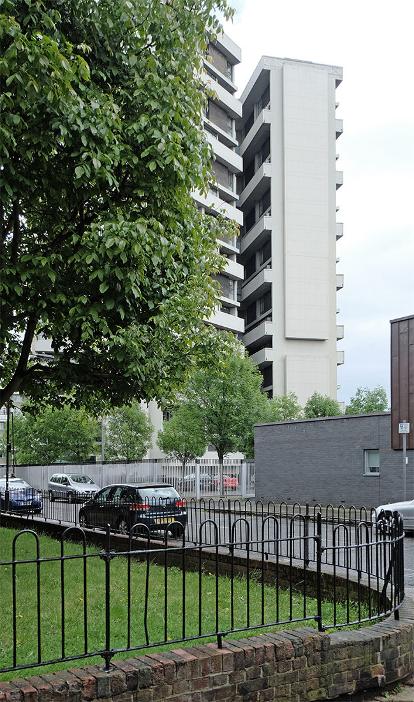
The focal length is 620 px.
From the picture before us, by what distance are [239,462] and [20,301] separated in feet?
94.7

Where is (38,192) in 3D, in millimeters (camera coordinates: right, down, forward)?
(-2345, -2208, 8703)

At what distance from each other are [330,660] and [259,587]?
3048 millimetres

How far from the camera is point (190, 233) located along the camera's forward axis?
425 inches

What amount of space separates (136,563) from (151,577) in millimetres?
1641

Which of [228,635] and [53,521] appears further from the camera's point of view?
[53,521]

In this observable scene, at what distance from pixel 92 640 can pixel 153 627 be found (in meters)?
0.73

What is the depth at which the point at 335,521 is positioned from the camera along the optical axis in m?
17.1

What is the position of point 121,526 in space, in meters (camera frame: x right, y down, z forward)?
(-2.11, 4.33, 15.45)

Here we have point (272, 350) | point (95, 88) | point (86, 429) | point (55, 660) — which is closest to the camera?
point (55, 660)

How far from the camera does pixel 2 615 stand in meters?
6.68

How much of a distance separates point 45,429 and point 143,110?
43.4 metres

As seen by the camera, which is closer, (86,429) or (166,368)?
(166,368)

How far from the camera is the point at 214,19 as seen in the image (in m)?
9.98

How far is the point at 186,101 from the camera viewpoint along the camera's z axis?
9602 millimetres

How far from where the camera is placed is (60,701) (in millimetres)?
4219

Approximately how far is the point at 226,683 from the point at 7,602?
3.63m

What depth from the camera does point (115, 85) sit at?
9.58 m

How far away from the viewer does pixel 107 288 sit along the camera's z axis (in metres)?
8.35

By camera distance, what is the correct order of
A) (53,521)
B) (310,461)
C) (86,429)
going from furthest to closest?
1. (86,429)
2. (310,461)
3. (53,521)

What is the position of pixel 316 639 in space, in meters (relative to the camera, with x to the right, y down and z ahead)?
(0.95, 2.49, 5.40)

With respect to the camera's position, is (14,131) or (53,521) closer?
(14,131)

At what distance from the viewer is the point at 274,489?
29.0m
